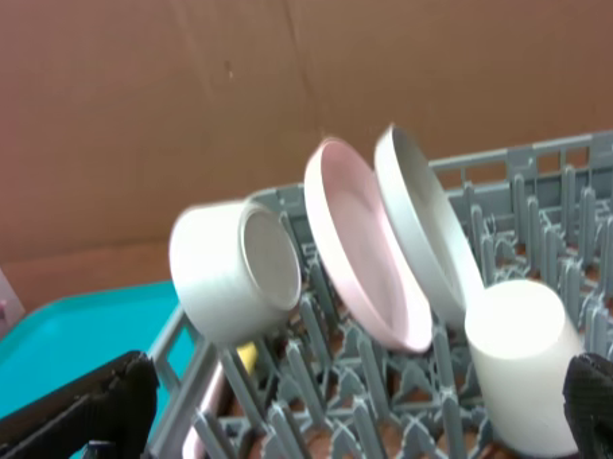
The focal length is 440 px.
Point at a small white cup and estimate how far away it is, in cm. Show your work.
Pixel: (233, 257)
Edges: (218, 203), (252, 337)
Size in the image = sqrt((252 - 218)^2 + (337 - 203)^2) = 138 px
Physical size: about 10.2 cm
Distance from the camera = focal length * physical size / size in the image = 440 * 10.2 / 138 = 32.5 cm
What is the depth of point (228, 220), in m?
0.315
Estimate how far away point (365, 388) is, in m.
0.353
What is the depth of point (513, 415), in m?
0.250
